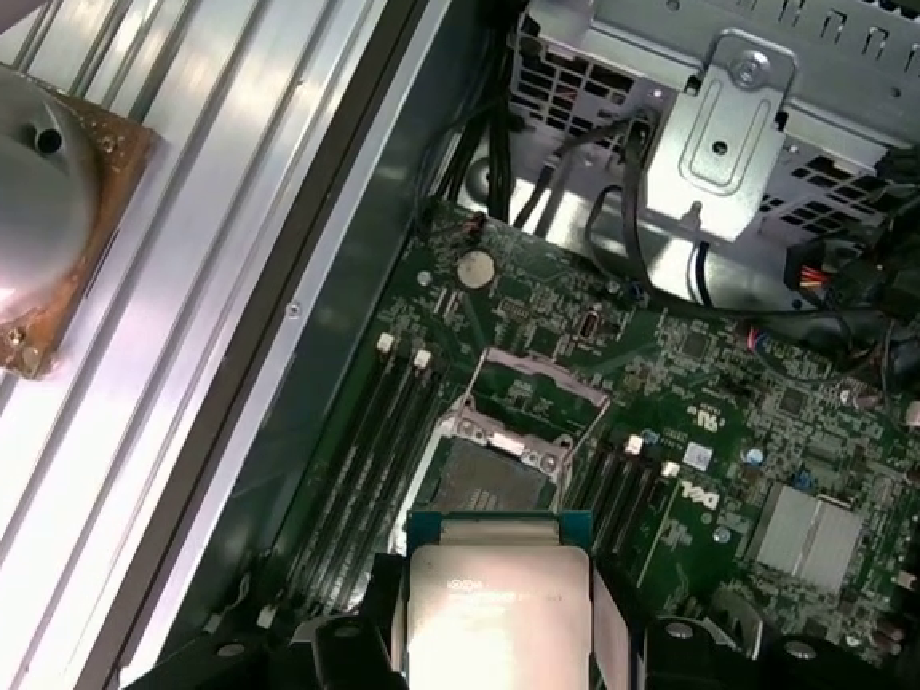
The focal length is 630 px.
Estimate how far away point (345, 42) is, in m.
0.377
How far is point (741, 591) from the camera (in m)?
0.322
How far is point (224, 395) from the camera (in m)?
0.185
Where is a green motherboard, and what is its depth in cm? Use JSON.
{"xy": [791, 507], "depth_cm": 31.8}
